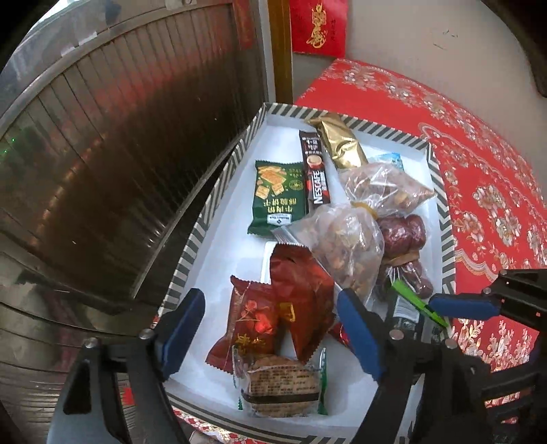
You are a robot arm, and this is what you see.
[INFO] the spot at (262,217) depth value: 18.4 centimeters
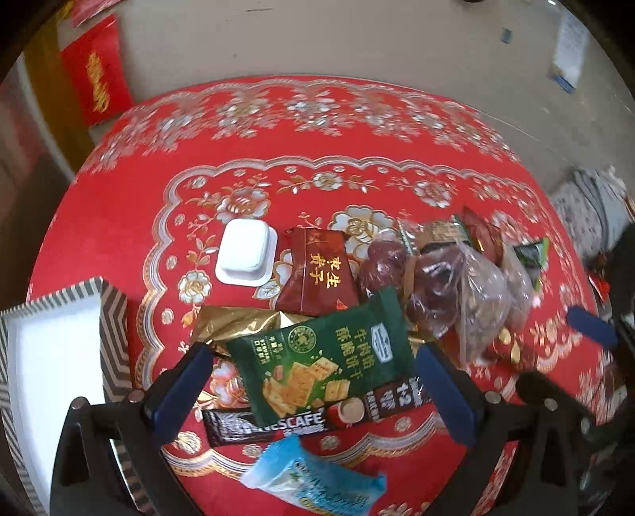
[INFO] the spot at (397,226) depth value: 20.8 centimeters
